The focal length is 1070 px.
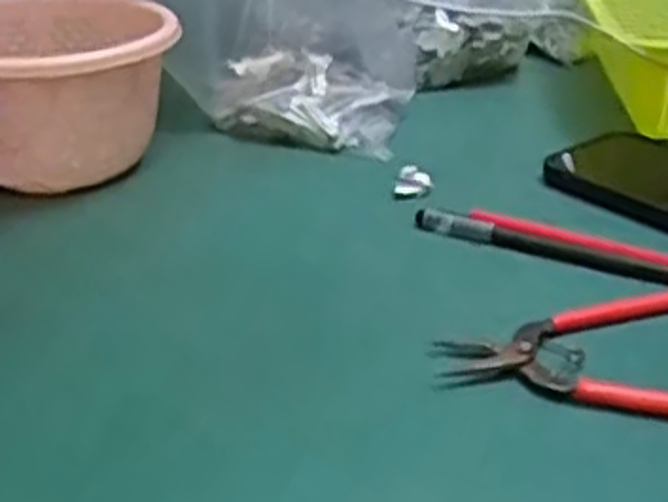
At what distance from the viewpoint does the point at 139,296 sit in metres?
0.510

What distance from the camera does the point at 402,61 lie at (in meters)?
0.764

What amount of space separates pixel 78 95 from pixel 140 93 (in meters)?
0.054

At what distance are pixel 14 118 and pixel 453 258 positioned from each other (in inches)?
9.50

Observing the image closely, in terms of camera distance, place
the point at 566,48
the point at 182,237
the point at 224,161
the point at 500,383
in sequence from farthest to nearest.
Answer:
the point at 566,48 > the point at 224,161 > the point at 182,237 > the point at 500,383

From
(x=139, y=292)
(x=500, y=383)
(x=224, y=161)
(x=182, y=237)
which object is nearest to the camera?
(x=500, y=383)

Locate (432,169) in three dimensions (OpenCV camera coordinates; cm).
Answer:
(6.0, -4.9, 64.7)

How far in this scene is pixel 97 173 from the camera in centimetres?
62.8

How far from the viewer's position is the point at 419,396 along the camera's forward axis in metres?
0.446

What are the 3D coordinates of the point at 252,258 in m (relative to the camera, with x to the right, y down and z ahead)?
(-0.040, 0.004, 0.525)

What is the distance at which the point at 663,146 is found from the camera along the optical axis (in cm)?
65.8

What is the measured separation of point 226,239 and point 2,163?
0.483ft

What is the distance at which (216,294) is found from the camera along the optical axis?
498mm

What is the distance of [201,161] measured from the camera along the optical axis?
2.163ft

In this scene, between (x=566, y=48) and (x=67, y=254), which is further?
(x=566, y=48)

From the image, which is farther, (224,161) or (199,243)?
(224,161)

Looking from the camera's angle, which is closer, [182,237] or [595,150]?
[182,237]

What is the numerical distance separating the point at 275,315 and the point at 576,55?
0.454m

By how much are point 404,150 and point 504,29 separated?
0.156 metres

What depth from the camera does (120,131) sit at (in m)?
0.616

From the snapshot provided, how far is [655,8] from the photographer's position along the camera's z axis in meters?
0.945

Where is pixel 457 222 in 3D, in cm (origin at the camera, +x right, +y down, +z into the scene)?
(6.5, -1.5, 56.5)

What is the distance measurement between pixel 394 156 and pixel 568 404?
0.277 meters
